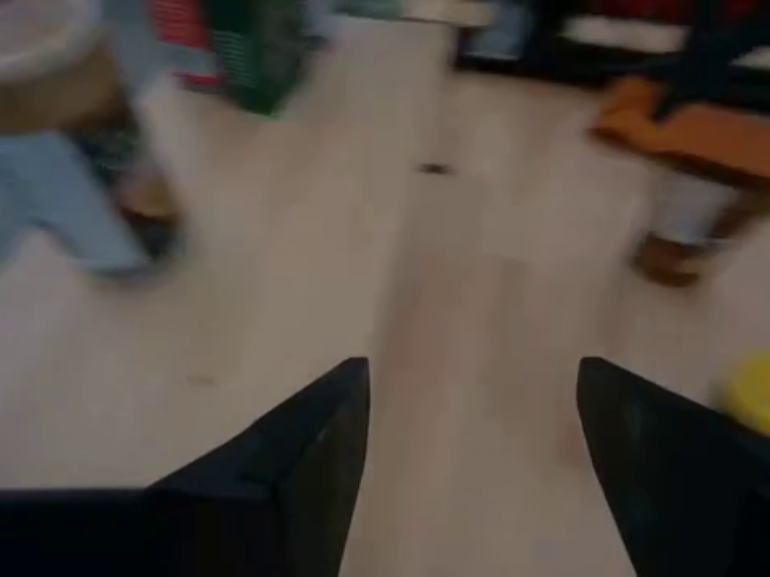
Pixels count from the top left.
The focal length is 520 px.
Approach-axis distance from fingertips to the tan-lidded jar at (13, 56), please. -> That'd be 9.1 centimetres.
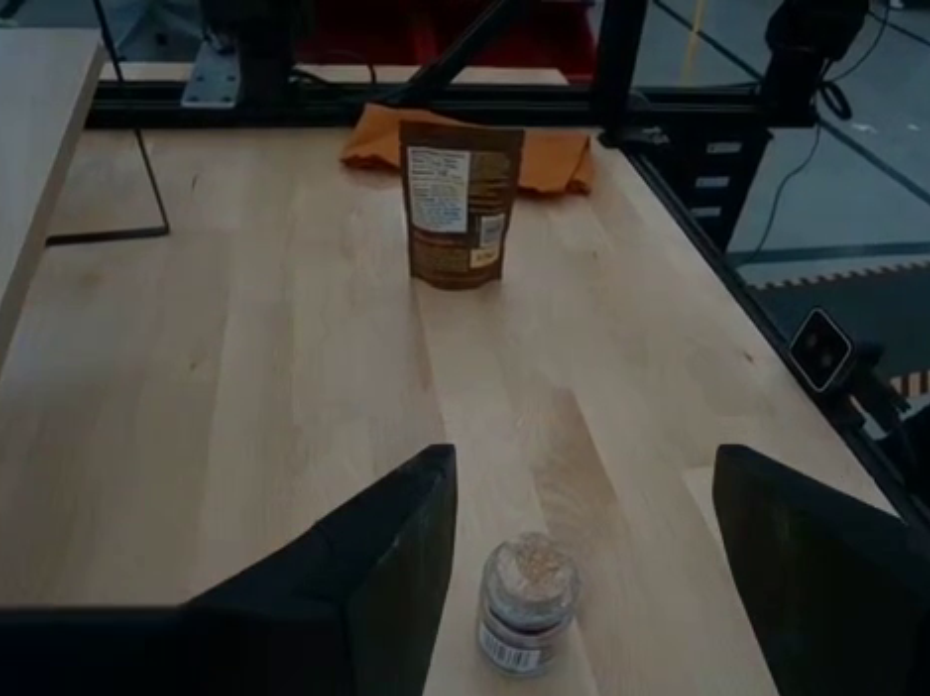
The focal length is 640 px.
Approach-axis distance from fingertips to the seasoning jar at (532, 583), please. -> That'd be 11.1 centimetres.
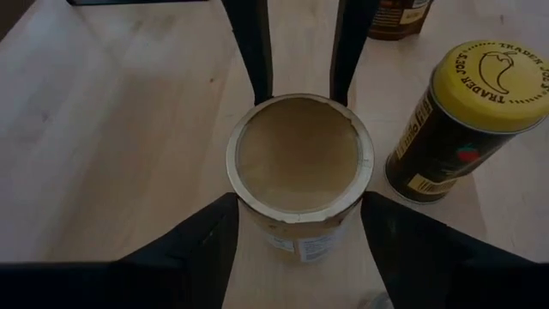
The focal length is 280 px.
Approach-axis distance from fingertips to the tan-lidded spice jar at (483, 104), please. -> That'd be 2.1 centimetres.
